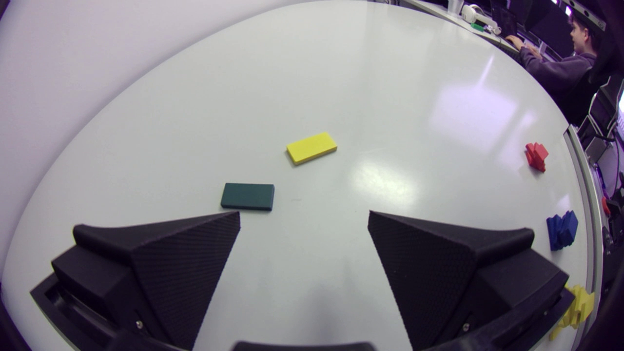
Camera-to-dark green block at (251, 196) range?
171 mm
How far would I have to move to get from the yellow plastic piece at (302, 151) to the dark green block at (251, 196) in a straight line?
60 mm
